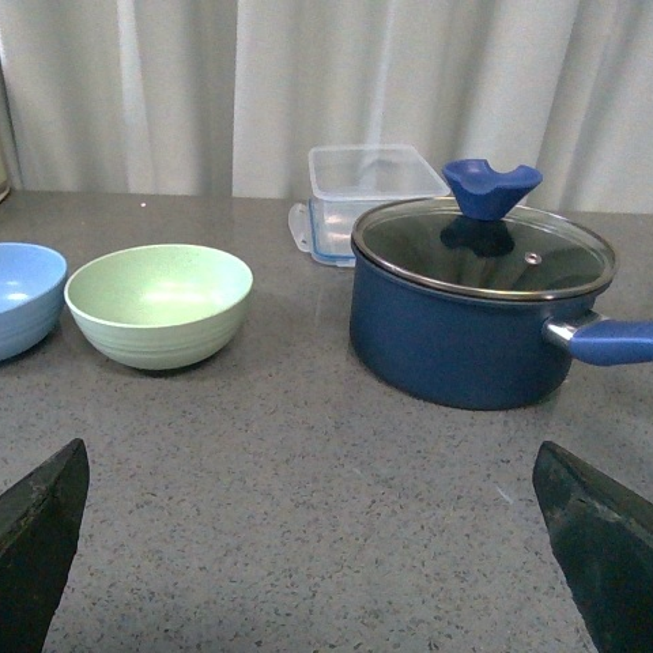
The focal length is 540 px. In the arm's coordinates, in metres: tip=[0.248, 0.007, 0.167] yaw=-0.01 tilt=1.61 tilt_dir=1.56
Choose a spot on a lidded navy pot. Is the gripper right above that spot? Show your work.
Lidded navy pot: at (474, 320)
Going straight down, the gripper lands: below the image
Offset right in the image: about 0.113 m
Offset up in the image: about 0.198 m
Image right, in the arm's axes = (cos(yaw), sin(yaw)) = (cos(-0.01), sin(-0.01)) = (1.000, -0.010)
Image up, in the arm's axes = (-sin(yaw), cos(yaw)) = (0.010, 1.000)
Move = offset right * image right + offset up * image up = 0.113 * (1.000, -0.010) + 0.198 * (0.010, 1.000) = (0.115, 0.197) m
New position = tip + move = (0.248, 0.007) + (0.115, 0.197) = (0.363, 0.204) m
Length of the move = sqrt(0.115^2 + 0.197^2) = 0.228 m
Lined up (within 0.02 m)? 0.228 >= 0.02, so no
